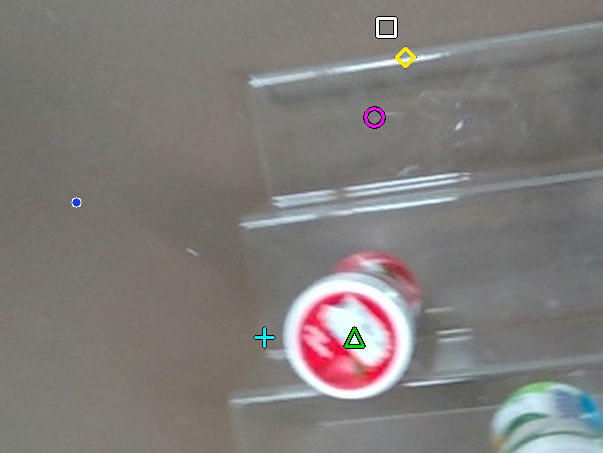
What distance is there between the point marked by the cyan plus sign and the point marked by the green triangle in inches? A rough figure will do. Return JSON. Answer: {"estimate_in": 8}
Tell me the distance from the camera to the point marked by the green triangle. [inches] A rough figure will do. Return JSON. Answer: {"estimate_in": 12}
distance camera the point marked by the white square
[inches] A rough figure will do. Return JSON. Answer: {"estimate_in": 18}
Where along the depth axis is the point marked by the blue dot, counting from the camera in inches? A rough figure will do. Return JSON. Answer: {"estimate_in": 21}
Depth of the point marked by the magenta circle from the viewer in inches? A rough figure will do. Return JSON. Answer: {"estimate_in": 19}
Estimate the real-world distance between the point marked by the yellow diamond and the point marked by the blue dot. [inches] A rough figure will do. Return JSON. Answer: {"estimate_in": 10}
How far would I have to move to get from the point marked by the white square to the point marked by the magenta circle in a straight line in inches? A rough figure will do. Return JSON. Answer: {"estimate_in": 2}
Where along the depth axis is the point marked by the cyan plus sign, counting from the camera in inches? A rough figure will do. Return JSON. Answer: {"estimate_in": 20}
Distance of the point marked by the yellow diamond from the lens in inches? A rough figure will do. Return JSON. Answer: {"estimate_in": 18}
